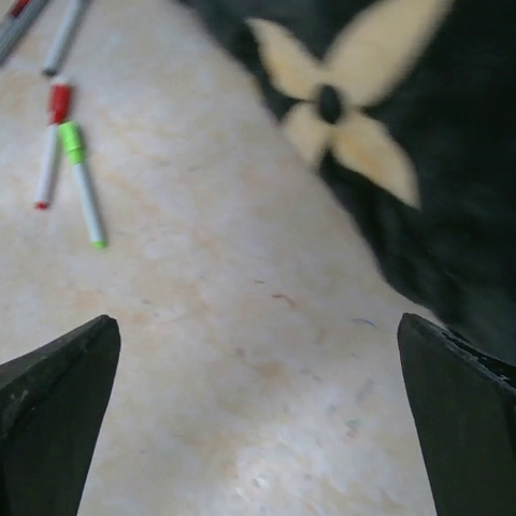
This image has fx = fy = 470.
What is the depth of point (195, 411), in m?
0.370
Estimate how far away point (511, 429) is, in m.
0.082
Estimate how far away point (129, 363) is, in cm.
37.5
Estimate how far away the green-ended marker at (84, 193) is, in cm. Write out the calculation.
Physical span ≈ 10.9 cm
Opposite edges: (66, 121), (98, 248)
Span in pixels = √((98 - 66)² + (248 - 121)²) = 131 px
Depth = focal length · physical span / span in pixels = 470 · 10.9 / 131 = 39.1 cm
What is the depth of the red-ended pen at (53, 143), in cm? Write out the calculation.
Physical span ≈ 11.1 cm
Opposite edges: (44, 208), (63, 78)
Span in pixels = √((63 - 44)² + (208 - 78)²) = 131 px
Depth = focal length · physical span / span in pixels = 470 · 11.1 / 131 = 39.8 cm
